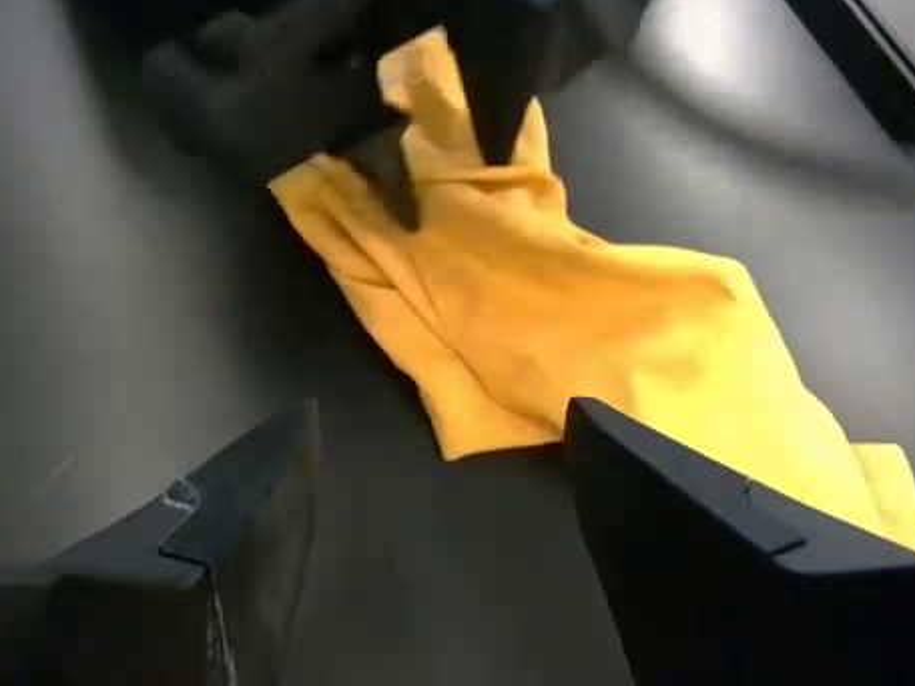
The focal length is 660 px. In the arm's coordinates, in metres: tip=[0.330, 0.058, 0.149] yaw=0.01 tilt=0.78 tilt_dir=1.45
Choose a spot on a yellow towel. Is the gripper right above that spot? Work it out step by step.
Yellow towel: pixel (562, 325)
Where the gripper would land: (373, 536)
Offset right in the picture ≈ 0.075 m
Offset up in the picture ≈ 0.081 m
Picture right, in the arm's axes = (cos(yaw), sin(yaw)) = (cos(0.01), sin(0.01)) = (1.000, 0.010)
Picture up, in the arm's axes = (-sin(yaw), cos(yaw)) = (-0.010, 1.000)
Move = offset right · picture right + offset up · picture up = 0.075 · (1.000, 0.010) + 0.081 · (-0.010, 1.000) = (0.074, 0.082) m
New position = tip + move = (0.330, 0.058) + (0.074, 0.082) = (0.404, 0.140) m
Length of the move = √(0.074² + 0.082²) = 0.110 m
Lined up (within 0.02 m)? 0.110 ≥ 0.02, so no
